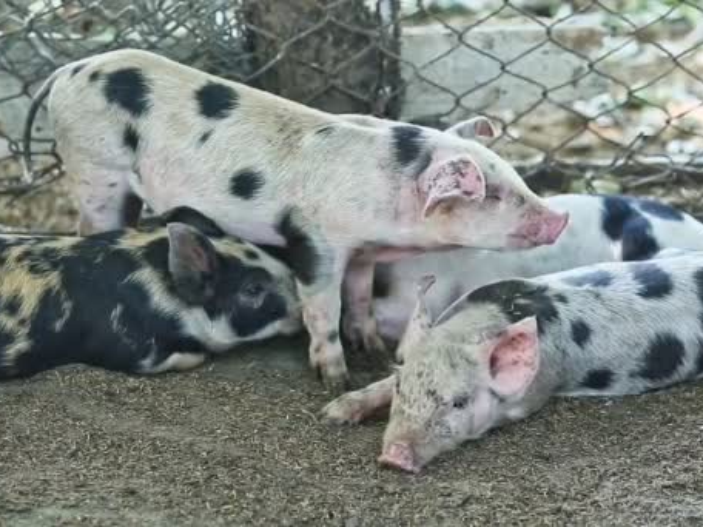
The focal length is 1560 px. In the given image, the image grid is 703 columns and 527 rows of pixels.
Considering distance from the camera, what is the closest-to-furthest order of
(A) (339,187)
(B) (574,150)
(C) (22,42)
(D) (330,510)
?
(D) (330,510) < (A) (339,187) < (C) (22,42) < (B) (574,150)

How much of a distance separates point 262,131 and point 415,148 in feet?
1.40

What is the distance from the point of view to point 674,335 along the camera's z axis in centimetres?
392

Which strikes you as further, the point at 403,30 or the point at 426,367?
the point at 403,30

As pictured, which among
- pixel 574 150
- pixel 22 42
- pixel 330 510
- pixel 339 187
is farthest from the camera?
pixel 574 150

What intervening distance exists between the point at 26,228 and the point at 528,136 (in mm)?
2044

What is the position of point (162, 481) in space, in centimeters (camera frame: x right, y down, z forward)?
(-40, 46, 330)

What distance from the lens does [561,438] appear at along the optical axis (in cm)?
366

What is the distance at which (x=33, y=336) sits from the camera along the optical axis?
3881mm

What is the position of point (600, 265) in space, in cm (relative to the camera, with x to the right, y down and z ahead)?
(66, 1, 413)

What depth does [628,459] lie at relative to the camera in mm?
3527

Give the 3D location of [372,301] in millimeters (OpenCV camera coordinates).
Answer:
(57, 104, 4301)

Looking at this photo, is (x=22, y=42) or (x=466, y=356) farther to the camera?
(x=22, y=42)

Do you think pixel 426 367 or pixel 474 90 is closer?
pixel 426 367

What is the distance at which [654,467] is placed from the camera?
3.49 m

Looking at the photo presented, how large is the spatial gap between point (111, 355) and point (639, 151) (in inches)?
90.1

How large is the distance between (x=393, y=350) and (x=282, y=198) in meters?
0.56

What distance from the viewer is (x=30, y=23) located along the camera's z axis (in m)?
4.52

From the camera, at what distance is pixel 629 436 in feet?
12.0

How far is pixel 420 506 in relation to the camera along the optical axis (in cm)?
326

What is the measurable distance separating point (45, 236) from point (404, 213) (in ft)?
3.20

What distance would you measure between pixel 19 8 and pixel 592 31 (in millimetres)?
2555

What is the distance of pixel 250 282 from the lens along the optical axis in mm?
4098
